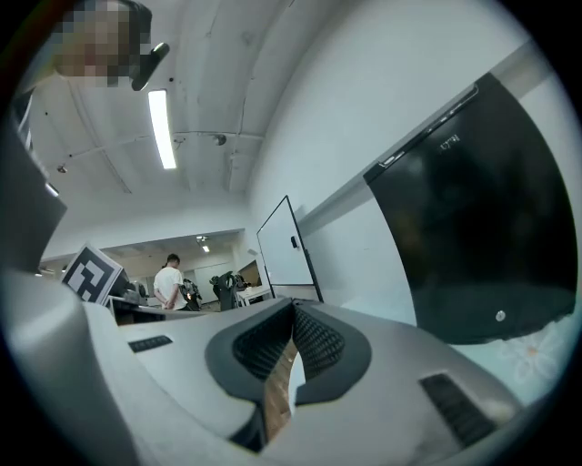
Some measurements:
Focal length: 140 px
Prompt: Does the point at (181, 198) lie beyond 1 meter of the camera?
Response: yes

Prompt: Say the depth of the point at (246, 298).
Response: It's about 2.09 meters away.

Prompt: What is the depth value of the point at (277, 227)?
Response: The camera is 1.57 meters from the point at (277, 227).

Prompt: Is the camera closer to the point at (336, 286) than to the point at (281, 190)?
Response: yes

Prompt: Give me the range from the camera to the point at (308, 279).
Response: Approximately 1.20 meters.

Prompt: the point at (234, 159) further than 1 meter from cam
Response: yes

